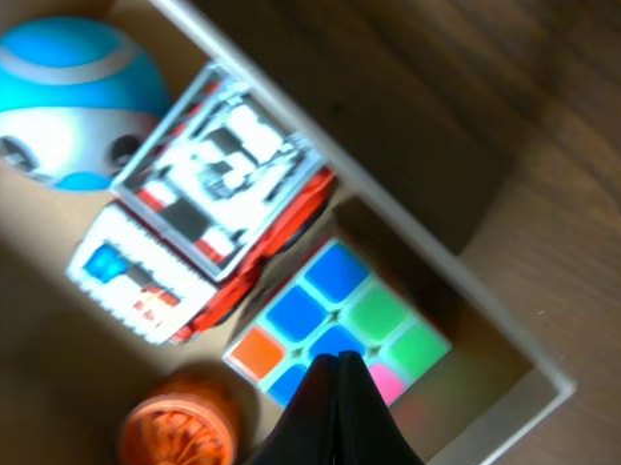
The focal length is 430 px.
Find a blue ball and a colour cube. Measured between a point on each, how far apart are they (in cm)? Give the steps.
Blue ball: at (69, 97), depth ≈ 13.1 cm
Colour cube: at (333, 313), depth ≈ 14.2 cm
Difference across the image ≈ 10.5 cm
Depth difference = 14.2 - 13.1 = 1.1 cm
Straight-line distance = √(difference across the image² + depth difference²) = √(10.5² + 1.1²) = 10.6 cm
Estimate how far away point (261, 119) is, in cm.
11.6
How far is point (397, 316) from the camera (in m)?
0.142
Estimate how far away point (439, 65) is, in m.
0.182
